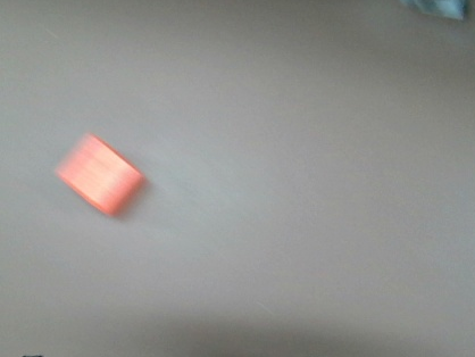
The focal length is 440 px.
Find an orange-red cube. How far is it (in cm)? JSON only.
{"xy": [100, 174], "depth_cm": 39.6}
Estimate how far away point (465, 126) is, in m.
0.450
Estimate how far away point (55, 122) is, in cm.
44.9
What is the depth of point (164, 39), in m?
0.456
